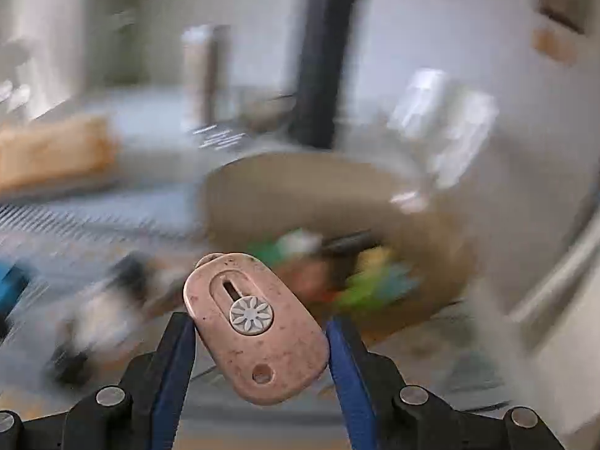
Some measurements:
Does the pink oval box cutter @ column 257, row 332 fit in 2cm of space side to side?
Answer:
no
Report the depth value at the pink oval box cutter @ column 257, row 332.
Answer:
The pink oval box cutter @ column 257, row 332 has a depth from the camera of 0.119m.
